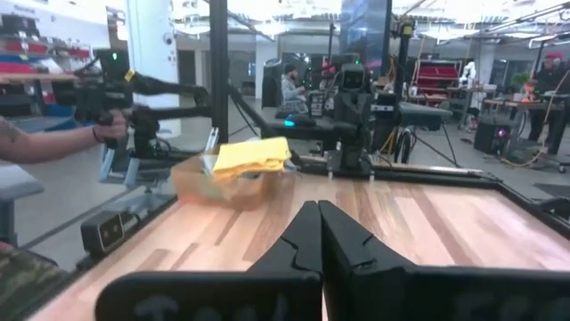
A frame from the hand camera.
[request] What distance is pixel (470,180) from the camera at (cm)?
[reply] 74 cm
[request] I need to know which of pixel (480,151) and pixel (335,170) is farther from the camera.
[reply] Pixel (480,151)
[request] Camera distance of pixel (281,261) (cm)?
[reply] 6 cm
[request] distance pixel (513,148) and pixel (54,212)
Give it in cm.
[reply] 540 cm
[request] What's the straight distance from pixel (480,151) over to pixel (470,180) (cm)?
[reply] 456 cm
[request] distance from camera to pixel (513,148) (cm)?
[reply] 408 cm
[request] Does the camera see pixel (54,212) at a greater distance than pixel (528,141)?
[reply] No
